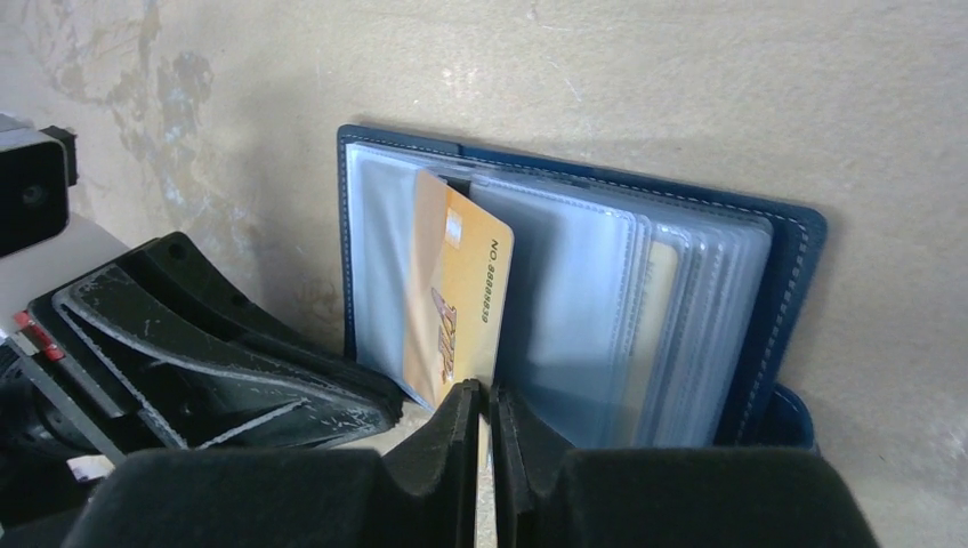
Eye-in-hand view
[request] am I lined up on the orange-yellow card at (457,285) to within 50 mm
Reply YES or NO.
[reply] YES
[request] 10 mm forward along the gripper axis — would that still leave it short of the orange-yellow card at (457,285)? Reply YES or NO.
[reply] YES
